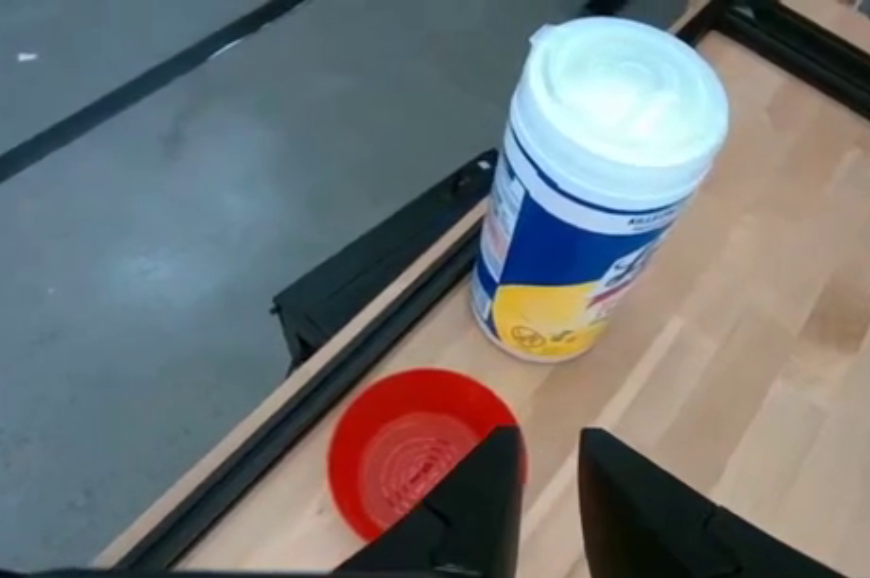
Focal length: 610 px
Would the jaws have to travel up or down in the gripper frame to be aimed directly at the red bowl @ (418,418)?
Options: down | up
down
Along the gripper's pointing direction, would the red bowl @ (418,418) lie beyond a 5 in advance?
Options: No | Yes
Yes
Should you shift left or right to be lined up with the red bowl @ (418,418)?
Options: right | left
left
